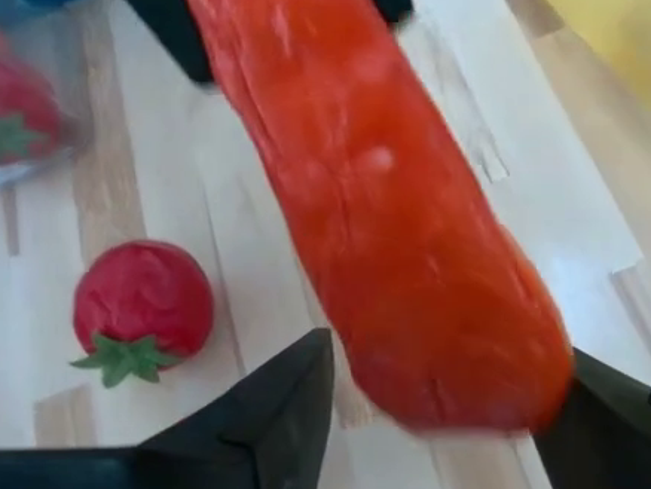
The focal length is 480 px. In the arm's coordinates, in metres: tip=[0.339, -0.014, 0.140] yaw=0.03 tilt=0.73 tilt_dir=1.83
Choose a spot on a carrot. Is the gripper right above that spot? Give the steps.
Carrot: at (436, 298)
Spot straight below the gripper: (428, 352)
Offset right in the image ≈ 0.006 m
Offset up in the image ≈ 0.001 m
Image right, in the arm's axes = (cos(yaw), sin(yaw)) = (cos(0.03), sin(0.03)) = (1.000, 0.030)
Image up, in the arm's axes = (-sin(yaw), cos(yaw)) = (-0.030, 1.000)
Move = offset right × image right + offset up × image up = 0.006 × (1.000, 0.030) + 0.001 × (-0.030, 1.000) = (0.006, 0.001) m
New position = tip + move = (0.339, -0.014) + (0.006, 0.001) = (0.345, -0.013) m
Distance to move = √(0.006² + 0.001²) = 0.006 m
Lined up (within 0.02 m)? 0.006 < 0.02, so yes
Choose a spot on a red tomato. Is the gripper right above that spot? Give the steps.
Red tomato: at (144, 312)
Spot straight below the gripper: (428, 352)
Offset right in the image ≈ -0.139 m
Offset up in the image ≈ 0.037 m
Image right, in the arm's axes = (cos(yaw), sin(yaw)) = (cos(0.03), sin(0.03)) = (1.000, 0.030)
Image up, in the arm's axes = (-sin(yaw), cos(yaw)) = (-0.030, 1.000)
Move = offset right × image right + offset up × image up = -0.139 × (1.000, 0.030) + 0.037 × (-0.030, 1.000) = (-0.140, 0.033) m
New position = tip + move = (0.339, -0.014) + (-0.140, 0.033) = (0.199, 0.019) m
Distance to move = √((-0.140)² + 0.033²) = 0.144 m
Lined up (within 0.02 m)? 0.144 ≥ 0.02, so no
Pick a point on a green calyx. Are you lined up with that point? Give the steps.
Green calyx: at (125, 360)
Spot straight below the gripper: (428, 352)
Offset right in the image ≈ -0.154 m
Offset up in the image ≈ 0.018 m
Image right, in the arm's axes = (cos(yaw), sin(yaw)) = (cos(0.03), sin(0.03)) = (1.000, 0.030)
Image up, in the arm's axes = (-sin(yaw), cos(yaw)) = (-0.030, 1.000)
Move = offset right × image right + offset up × image up = -0.154 × (1.000, 0.030) + 0.018 × (-0.030, 1.000) = (-0.155, 0.013) m
New position = tip + move = (0.339, -0.014) + (-0.155, 0.013) = (0.184, -0.001) m
Distance to move = √((-0.155)² + 0.013²) = 0.156 m
Lined up (within 0.02 m)? 0.156 ≥ 0.02, so no
